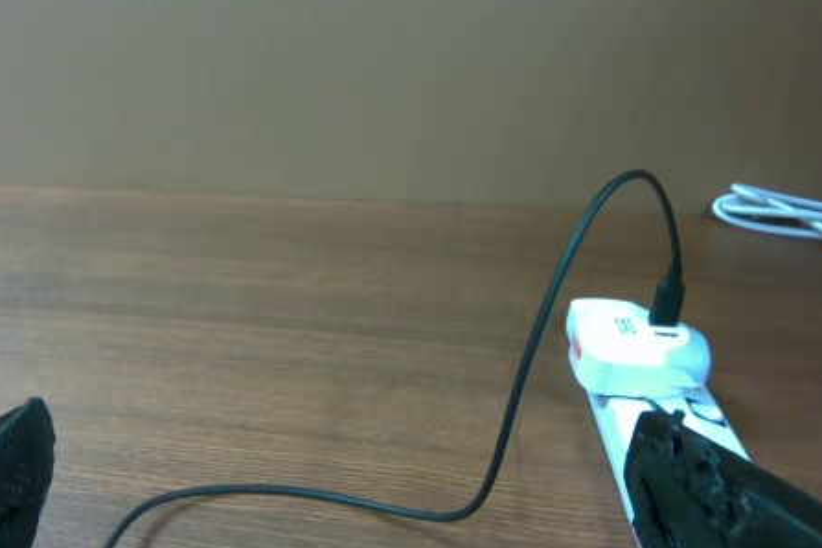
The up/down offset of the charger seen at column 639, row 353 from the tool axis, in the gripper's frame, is 12.9 centimetres down.
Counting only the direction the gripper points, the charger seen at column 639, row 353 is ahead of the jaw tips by 19.2 centimetres.
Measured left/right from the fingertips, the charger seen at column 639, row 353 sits 16.0 centimetres to the right.
